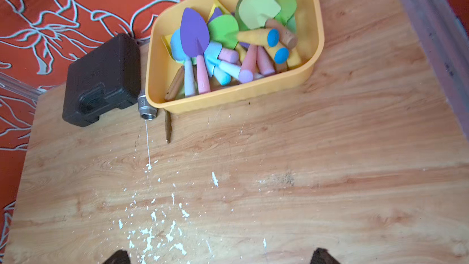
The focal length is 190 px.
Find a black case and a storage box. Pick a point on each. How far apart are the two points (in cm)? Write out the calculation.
Black case: at (104, 78), depth ~ 50.6 cm
Storage box: at (163, 67), depth ~ 48.0 cm
Gap in the image plane ~ 16.4 cm
Depth gap = 50.6 - 48.0 = 2.6 cm
Total distance = sqrt(gap in the image plane**2 + depth gap**2) = sqrt(16.4**2 + 2.6**2) = 16.6 cm
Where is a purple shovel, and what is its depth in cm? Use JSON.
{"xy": [195, 33], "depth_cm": 43.8}
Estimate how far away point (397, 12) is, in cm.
32.8
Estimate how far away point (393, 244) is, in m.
0.257
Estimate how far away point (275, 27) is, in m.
0.343
